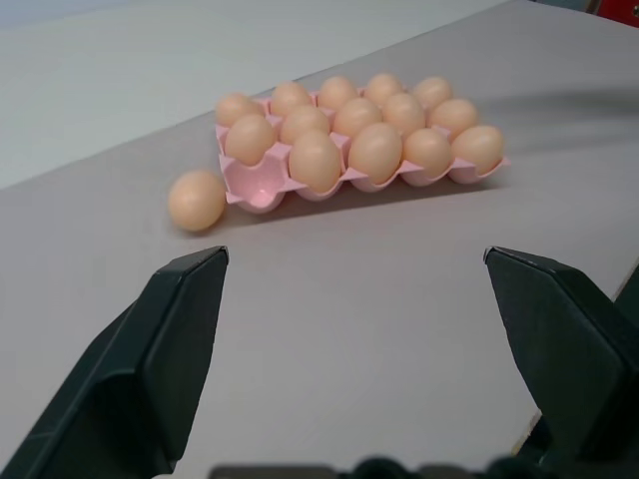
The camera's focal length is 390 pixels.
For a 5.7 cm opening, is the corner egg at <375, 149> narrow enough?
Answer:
yes
